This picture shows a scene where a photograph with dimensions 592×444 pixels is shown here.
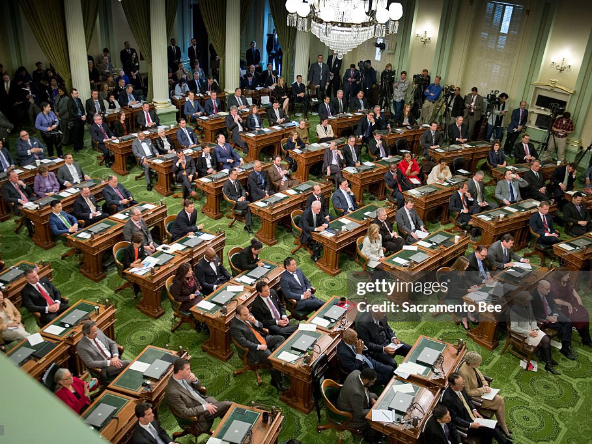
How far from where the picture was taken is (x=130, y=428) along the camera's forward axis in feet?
17.1

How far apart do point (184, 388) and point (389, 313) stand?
3.60 m

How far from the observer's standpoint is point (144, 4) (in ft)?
46.6

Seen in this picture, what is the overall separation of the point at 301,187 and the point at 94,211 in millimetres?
3541

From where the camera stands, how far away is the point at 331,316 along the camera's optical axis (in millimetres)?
7000

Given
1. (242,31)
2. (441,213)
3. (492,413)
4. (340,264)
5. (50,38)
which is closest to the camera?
(492,413)

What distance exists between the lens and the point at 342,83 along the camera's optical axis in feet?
57.1

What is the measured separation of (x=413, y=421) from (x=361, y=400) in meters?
0.51

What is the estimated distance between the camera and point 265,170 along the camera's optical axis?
36.1 ft

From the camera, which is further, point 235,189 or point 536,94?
point 536,94

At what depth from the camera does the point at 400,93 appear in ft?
54.5

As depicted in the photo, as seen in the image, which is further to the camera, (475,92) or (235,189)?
(475,92)

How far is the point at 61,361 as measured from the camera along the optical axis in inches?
243

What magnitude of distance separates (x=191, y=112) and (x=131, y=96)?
63.6 inches

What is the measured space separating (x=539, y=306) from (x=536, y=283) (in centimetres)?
59

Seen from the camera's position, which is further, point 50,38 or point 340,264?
point 50,38

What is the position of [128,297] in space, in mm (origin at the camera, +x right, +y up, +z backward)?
(-2350, -1056, -8196)

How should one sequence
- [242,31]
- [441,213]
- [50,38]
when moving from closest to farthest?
1. [441,213]
2. [50,38]
3. [242,31]

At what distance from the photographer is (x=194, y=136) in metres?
12.7

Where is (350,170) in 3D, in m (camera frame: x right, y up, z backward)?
(1.04, 1.00, -11.34)

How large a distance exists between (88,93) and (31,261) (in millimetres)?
6144

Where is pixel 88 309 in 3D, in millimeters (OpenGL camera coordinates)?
(-2418, -1019, -6784)

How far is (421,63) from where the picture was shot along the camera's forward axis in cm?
1715
